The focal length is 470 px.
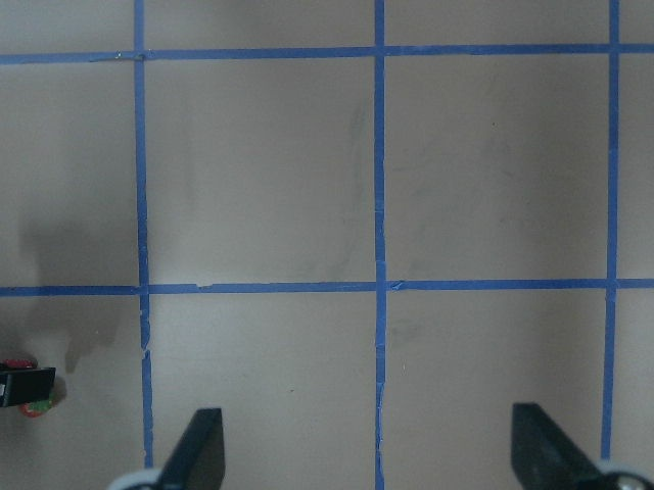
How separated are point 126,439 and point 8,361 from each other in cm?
14.5

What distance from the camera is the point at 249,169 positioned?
18.94 inches

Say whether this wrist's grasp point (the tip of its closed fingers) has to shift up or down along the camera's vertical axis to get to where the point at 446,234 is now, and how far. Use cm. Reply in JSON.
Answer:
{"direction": "up", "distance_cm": 7.1}

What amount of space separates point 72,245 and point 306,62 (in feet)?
0.99

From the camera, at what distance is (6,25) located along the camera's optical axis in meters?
0.47

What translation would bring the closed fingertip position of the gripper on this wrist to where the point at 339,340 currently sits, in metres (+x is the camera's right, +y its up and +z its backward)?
(0.000, -0.039, -0.332)

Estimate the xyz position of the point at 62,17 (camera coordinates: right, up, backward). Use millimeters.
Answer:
(-265, 230, -472)

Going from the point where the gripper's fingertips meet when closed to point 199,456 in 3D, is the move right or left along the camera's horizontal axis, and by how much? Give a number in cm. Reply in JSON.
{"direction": "left", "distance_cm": 4.5}

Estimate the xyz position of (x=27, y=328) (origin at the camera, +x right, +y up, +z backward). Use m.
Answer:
(-0.312, -0.084, -0.491)

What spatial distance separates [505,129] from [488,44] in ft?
0.28

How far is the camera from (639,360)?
1.614 ft

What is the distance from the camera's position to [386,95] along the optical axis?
47.6 centimetres

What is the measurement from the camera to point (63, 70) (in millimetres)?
475

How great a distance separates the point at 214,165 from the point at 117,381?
246 millimetres

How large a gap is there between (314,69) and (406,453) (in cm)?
40.7

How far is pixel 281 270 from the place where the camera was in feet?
1.60

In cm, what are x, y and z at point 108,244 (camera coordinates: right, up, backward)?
(-22.4, 0.3, -48.6)

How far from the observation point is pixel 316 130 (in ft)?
1.57

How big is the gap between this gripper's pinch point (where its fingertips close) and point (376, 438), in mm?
369

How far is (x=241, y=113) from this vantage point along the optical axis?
47.8 centimetres

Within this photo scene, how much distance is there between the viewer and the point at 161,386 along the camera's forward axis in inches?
19.48

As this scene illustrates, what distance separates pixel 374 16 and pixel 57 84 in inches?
12.78
